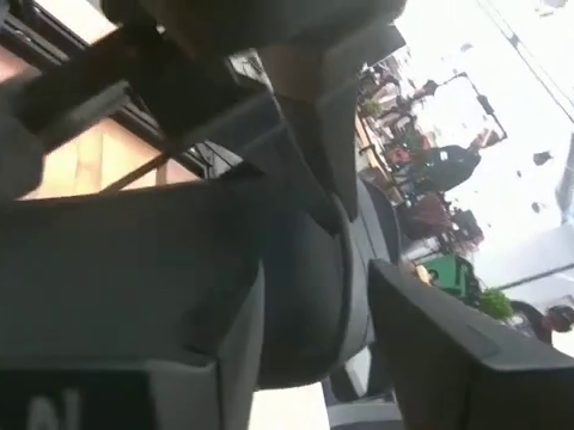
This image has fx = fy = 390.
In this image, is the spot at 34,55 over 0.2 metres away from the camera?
yes
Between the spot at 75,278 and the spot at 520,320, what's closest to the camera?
The spot at 75,278 is nearer.
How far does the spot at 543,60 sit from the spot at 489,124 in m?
Straight line: 0.73 metres.
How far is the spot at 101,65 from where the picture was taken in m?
I'd say 0.10 metres.
